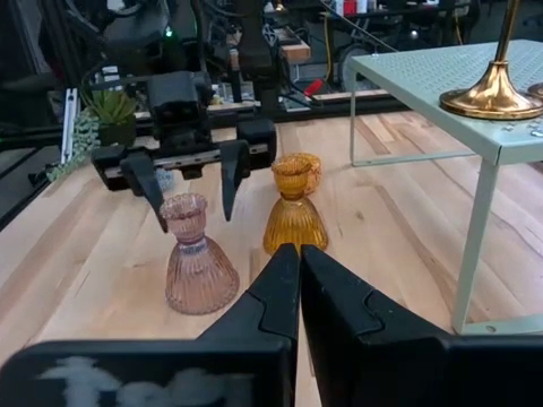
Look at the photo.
the spot at (361,319) observed depth (centimetres) = 6.4
nearer of the spot at (519,166) and the spot at (182,226) = spot at (182,226)
sensor-to-spot at (15,110) distance (centimetres) = 79.4
